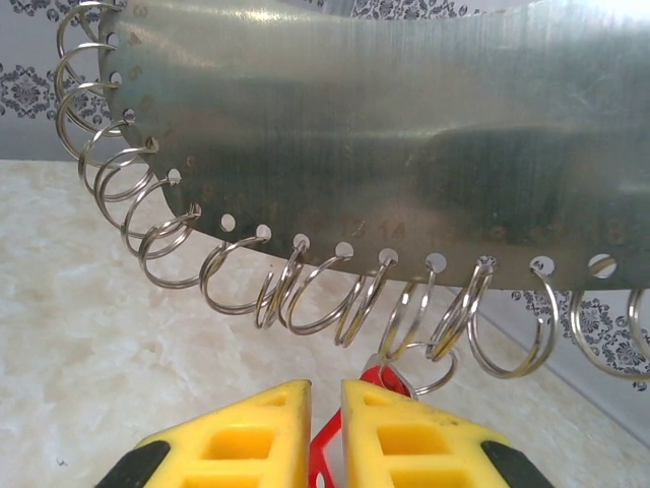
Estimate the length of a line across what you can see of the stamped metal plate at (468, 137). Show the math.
True size ≈ 5.0 cm
Edge pixels: (374, 21), (374, 271)
Size in pixels = 271 − 21 = 250 px
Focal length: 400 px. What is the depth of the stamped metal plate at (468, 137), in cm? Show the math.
Depth = focal length × true size ÷ size in pixels = 400 × 5.0 ÷ 250 = 8.0 cm
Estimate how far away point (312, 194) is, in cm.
8.6
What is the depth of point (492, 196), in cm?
7.5
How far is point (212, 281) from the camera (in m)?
0.454
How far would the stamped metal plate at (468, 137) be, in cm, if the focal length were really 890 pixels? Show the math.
Depth = focal length × true size ÷ size in pixels = 890 × 5.0 ÷ 250 = 17.8 cm
